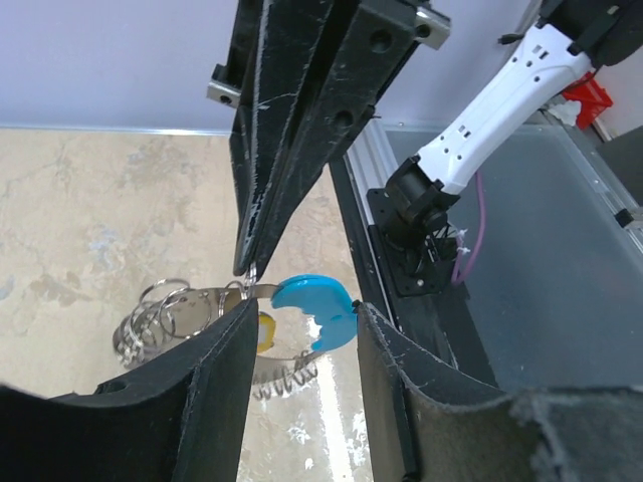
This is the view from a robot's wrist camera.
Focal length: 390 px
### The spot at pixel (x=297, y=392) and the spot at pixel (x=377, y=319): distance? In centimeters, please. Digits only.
37.8

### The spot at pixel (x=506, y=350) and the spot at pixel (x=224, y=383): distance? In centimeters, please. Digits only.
53.6

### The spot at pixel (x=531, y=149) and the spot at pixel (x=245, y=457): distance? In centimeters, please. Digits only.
79.5

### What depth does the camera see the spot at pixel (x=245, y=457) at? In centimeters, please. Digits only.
41.3

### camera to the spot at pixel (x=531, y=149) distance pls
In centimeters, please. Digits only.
83.0

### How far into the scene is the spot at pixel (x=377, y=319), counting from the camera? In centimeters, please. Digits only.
12.0

